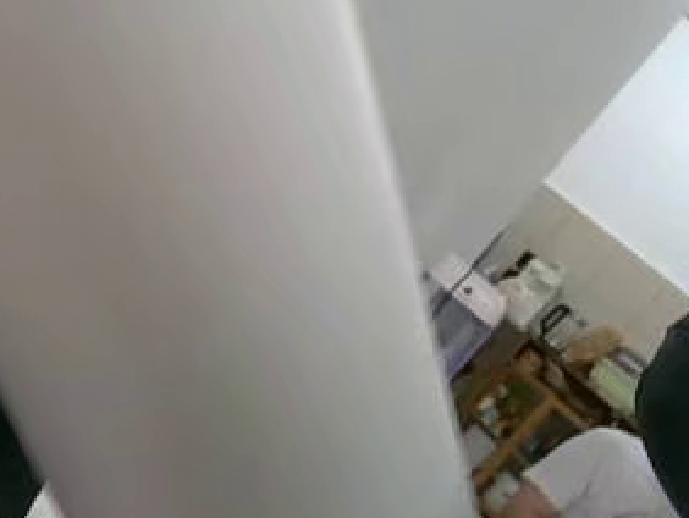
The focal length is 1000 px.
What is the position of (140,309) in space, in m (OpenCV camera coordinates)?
(-0.014, 0.003, 0.065)

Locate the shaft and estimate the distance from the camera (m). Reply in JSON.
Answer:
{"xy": [184, 323], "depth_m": 0.066}

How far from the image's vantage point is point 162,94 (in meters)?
0.064

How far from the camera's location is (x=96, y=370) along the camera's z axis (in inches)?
2.56

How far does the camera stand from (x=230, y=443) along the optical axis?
68 millimetres

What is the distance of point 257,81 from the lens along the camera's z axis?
67 mm

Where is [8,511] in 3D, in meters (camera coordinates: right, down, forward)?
(-0.027, 0.020, 0.077)

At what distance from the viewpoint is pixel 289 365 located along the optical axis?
70mm

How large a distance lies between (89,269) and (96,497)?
17 millimetres

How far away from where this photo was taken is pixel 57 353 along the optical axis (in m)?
0.065

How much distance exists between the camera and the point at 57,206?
63mm

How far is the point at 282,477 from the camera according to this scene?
0.070 m
